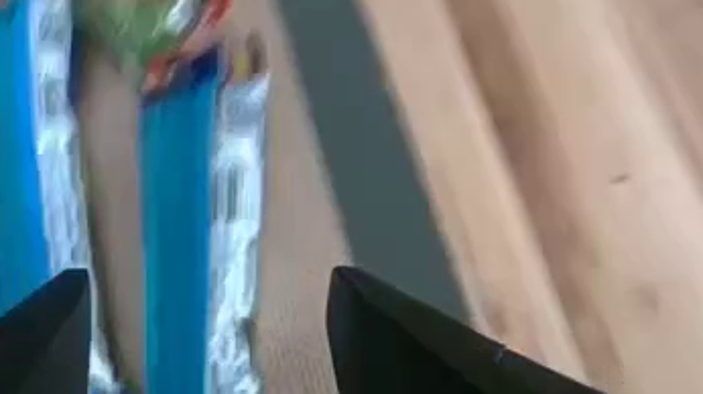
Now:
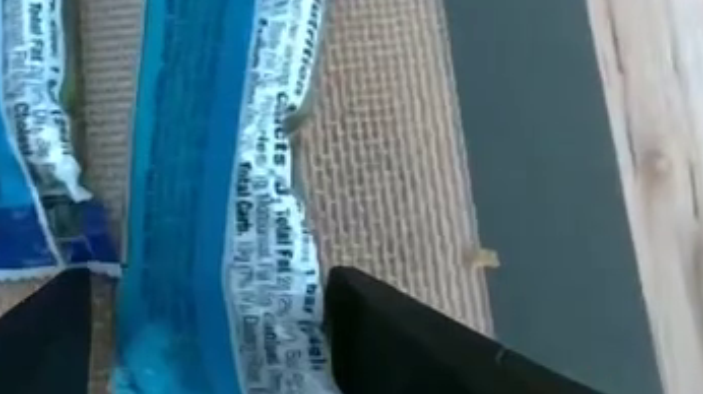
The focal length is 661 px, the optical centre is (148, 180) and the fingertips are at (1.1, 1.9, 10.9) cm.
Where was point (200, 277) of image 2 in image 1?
out of view
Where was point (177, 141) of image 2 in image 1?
[171, 344]
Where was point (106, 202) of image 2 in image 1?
[133, 391]
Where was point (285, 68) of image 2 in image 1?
[233, 297]
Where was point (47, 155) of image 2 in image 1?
[92, 368]
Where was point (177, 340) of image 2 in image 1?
out of view
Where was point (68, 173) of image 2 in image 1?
[106, 378]
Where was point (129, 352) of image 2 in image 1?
out of view
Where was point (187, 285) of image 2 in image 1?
out of view
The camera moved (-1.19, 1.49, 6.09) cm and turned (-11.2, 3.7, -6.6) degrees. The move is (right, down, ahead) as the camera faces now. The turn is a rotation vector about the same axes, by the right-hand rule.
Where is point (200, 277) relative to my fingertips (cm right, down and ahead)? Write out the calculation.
Same point in image 1: out of view, so can't triangulate
Depth by eye ≈ 9.6 cm
Right of the camera = (x - centre x) × depth / focal length = (200 - 148) × 9.6 / 661 = 0.8 cm
Down from the camera = (y - centre y) × depth / focal length = (277 - 180) × 9.6 / 661 = 1.4 cm
From the fingertips = (right, down, depth) - fingertips = (0.8, 1.4, 9.6) - (1.1, 1.9, 10.9) = (-0.3, -0.5, -1.3) cm
Would the fingertips close on that exact spot? yes
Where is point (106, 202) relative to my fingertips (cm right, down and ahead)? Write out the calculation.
Same point in image 1: (133, 391)
Lens distortion: small
Without the rotation = (133, 391) rotated by (11.2, -3.7, 6.6) degrees = (76, 251)
Disparity in y = 251 - 202 = 49 px
Pixels from centre = 251 - 180 = 71 px
Depth = (focal length × move down - pixels from centre × move ahead) / disparity = (661 × 1.49 - 71 × 6.09) / 49 = (984.89 - 432.39) / 49 = 552.5 / 49 = 11.3 cm
Right of the camera = (x - centre x) × depth / focal length = (106 - 148) × 11.3 / 661 = -0.7 cm
Down from the camera = (y - centre y) × depth / focal length = (202 - 180) × 11.3 / 661 = 0.4 cm
From the fingertips = (right, down, depth) - fingertips = (-0.7, 0.4, 11.3) - (1.1, 1.9, 10.9) = (-1.8, -1.5, 0.4) cm
Would the fingertips close on that exact spot? maybe
